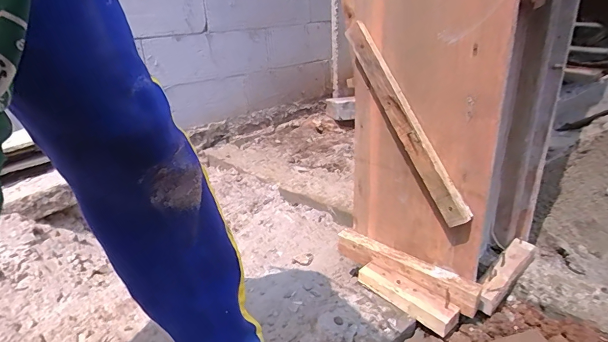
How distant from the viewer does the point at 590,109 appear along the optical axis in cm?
122.3

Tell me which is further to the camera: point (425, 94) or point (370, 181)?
point (370, 181)

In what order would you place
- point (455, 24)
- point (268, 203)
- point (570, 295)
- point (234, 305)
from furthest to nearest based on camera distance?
1. point (268, 203)
2. point (570, 295)
3. point (455, 24)
4. point (234, 305)

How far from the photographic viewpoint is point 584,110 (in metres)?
1.245

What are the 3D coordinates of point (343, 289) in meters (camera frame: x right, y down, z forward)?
(0.098, 0.294, 0.943)

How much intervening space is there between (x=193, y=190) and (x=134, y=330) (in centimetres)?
56.4

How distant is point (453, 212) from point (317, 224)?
0.583 meters

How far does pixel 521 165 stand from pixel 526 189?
80 millimetres

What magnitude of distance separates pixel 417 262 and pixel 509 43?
0.462m

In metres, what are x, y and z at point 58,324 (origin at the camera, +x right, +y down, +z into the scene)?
(-0.505, 0.315, 0.780)

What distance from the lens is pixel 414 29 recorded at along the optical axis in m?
0.668

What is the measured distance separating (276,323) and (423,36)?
664 millimetres

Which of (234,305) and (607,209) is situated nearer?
(234,305)

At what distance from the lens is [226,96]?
190.9 cm

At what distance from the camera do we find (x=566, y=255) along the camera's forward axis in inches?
39.34

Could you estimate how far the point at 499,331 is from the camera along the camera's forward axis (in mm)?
742

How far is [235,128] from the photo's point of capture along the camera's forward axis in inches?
75.46

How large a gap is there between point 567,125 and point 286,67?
1294mm

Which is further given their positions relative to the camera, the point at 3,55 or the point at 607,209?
the point at 607,209

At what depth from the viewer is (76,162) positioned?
34.8 centimetres

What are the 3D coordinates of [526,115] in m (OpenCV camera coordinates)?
(0.463, -0.115, 0.790)

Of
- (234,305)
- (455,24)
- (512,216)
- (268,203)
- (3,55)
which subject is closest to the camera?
(3,55)

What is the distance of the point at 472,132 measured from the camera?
65.0 centimetres
